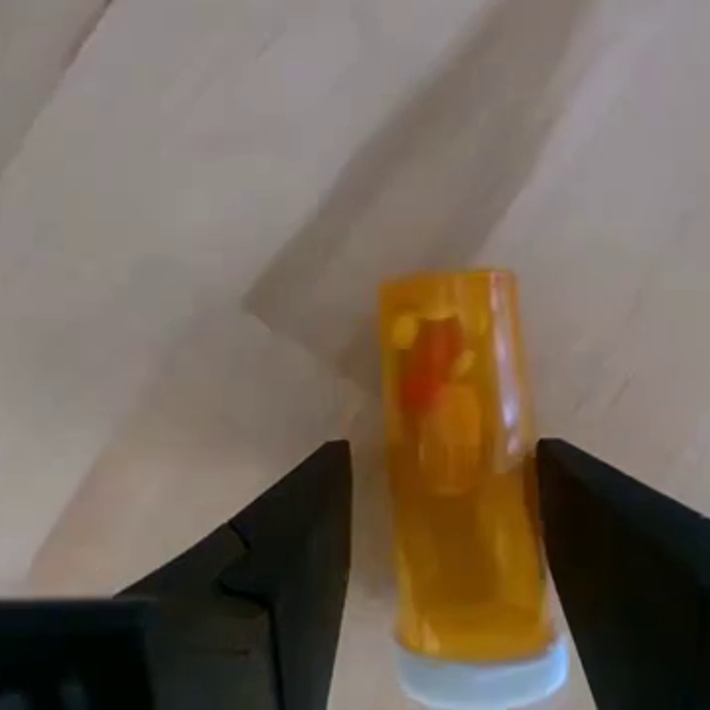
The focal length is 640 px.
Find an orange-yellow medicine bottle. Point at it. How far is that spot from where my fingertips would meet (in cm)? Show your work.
Where the fingertips would meet: at (455, 464), depth ≈ 10.9 cm
Orange-yellow medicine bottle: at (460, 454), depth ≈ 10.1 cm
Forward = object depth − fingertip depth = 10.1 − 10.9 = -0.8 cm
Right of the fingertips ≈ 0.0 cm
Down from the fingertips ≈ -0.3 cm
Straight-line distance = √(forward² + right² + down²) = √((-0.8)² + 0.0² + (-0.3)²) = 0.9 cm
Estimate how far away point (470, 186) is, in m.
0.11
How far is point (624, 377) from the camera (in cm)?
11.2
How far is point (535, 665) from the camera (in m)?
0.10
